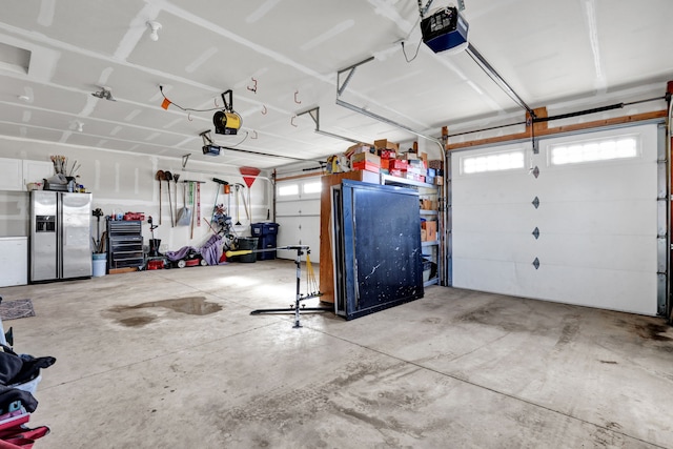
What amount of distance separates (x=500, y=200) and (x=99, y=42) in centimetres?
571

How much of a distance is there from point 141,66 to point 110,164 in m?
5.13

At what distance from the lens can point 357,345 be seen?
3.15m

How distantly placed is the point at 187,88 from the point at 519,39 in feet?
12.5

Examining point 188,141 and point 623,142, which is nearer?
point 623,142

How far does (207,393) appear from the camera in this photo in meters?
2.26

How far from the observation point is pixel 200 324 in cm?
376

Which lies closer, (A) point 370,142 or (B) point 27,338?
(B) point 27,338

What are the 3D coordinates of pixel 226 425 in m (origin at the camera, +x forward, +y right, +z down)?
(1.91, -0.66, 1.20)

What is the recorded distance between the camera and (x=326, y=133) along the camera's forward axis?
588cm

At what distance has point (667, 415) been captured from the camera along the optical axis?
2000 millimetres

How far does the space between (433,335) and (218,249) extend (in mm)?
6968

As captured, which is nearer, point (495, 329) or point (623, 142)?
point (495, 329)

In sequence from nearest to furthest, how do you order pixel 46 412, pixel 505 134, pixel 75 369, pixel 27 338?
pixel 46 412 → pixel 75 369 → pixel 27 338 → pixel 505 134

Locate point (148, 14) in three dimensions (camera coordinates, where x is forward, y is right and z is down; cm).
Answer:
(265, -155, -174)

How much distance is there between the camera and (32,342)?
3.16m

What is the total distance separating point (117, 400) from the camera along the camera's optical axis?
2.18 m

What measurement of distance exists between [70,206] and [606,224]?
9.37 m

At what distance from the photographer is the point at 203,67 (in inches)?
140

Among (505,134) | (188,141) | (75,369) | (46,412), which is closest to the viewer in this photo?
(46,412)

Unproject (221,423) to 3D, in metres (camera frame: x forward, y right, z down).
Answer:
(1.93, -0.70, 1.20)

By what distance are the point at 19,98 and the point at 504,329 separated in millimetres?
6894

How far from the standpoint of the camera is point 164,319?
3.95m
